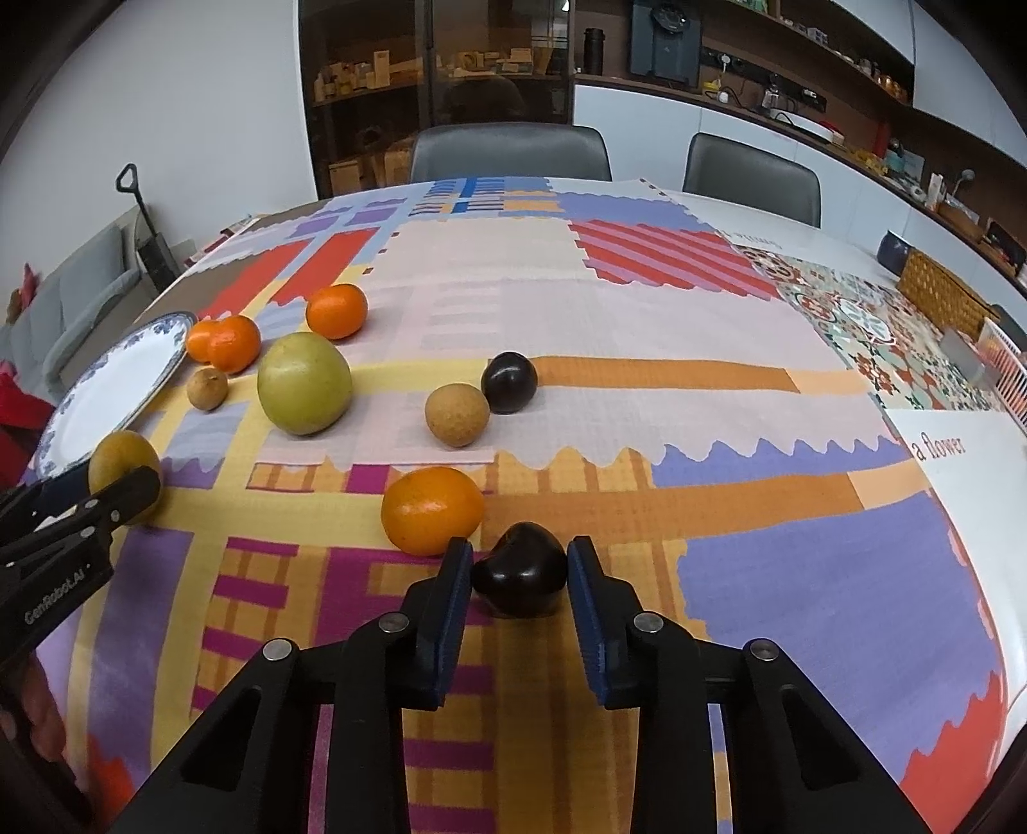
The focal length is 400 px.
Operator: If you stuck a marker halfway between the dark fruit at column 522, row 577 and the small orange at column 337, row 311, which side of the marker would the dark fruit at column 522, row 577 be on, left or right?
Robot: right
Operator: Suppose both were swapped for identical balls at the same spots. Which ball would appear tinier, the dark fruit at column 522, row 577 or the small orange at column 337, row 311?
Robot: the small orange
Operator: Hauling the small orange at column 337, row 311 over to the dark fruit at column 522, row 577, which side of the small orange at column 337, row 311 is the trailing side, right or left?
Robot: left
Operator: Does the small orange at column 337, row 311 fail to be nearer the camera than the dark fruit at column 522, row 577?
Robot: yes
